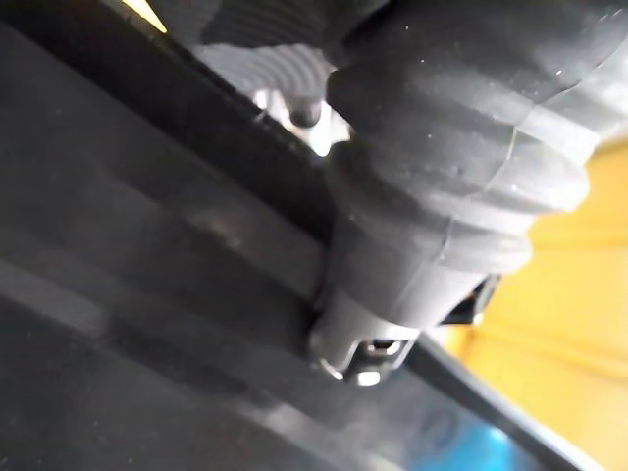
Question: What's the length of the vector from the point at 364,175 to the point at 415,241? (Unit: m)
Answer: Estimated: 0.018 meters.

Question: Which has the larger depth value, the point at 70,39 or the point at 397,187?
Answer: The point at 70,39 is the farther one.

Question: What's the depth of the point at 364,175 in this frame? (Unit: m)
Answer: The point at 364,175 sits about 0.063 meters away.

Question: Depth estimate for the point at 442,277, please. (Unit: m)
Answer: The camera is 0.066 meters from the point at 442,277.

